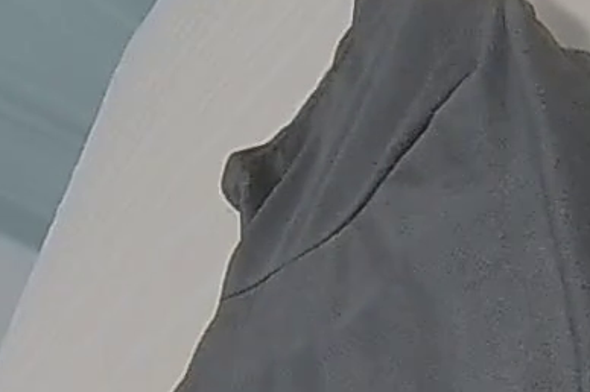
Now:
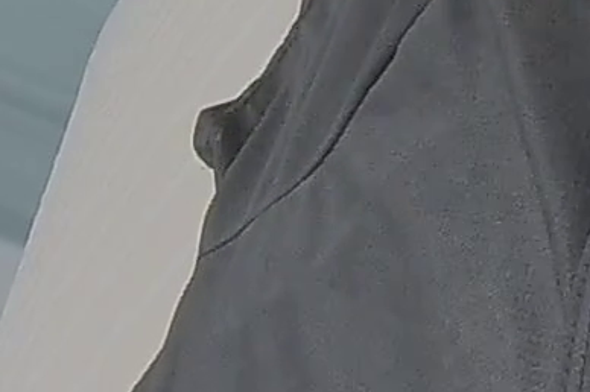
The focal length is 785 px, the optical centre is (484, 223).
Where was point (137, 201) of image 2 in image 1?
[158, 227]
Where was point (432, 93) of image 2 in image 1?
[464, 170]
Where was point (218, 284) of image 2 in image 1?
[240, 329]
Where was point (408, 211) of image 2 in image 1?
[434, 285]
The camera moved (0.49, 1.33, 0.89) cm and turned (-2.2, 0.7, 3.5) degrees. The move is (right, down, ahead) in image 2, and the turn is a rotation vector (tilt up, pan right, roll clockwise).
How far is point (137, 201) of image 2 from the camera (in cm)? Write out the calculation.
In image 1: (158, 227)
Lens distortion: too large to triangulate
Estimated depth ≈ 52.5 cm
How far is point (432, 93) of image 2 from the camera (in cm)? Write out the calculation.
In image 1: (464, 170)
Lens distortion: small
Corrected for the turn = (464, 170) rotated by (2.2, -0.7, -3.5) degrees = (450, 141)
Parallax in y = 141 − 93 = 48 px
Pixels from centre = 141 − 223 = -82 px
Depth = (focal length × move down − pixels from centre × move ahead) / parallax = (785 × 1.33 − (-82) × 0.89) / 48 = (1044.05 − (-72.98)) / 48 = 1117.03 / 48 = 23.3 cm
